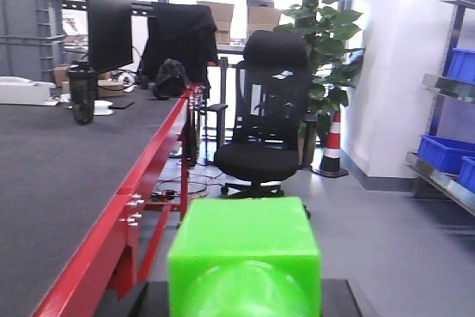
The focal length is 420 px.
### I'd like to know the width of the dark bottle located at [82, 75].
about 86 millimetres

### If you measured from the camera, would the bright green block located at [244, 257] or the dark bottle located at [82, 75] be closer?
the bright green block

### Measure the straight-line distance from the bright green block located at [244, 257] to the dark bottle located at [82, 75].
about 1427 millimetres

